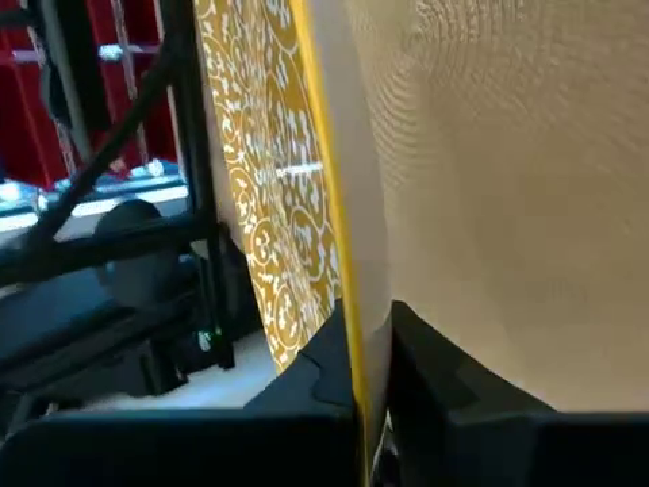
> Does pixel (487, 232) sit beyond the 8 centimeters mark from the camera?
yes
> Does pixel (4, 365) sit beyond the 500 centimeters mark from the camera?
no
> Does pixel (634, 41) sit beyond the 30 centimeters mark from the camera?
no
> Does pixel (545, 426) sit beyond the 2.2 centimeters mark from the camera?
yes
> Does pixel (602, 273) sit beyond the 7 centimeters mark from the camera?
yes
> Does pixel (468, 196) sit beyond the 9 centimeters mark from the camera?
yes
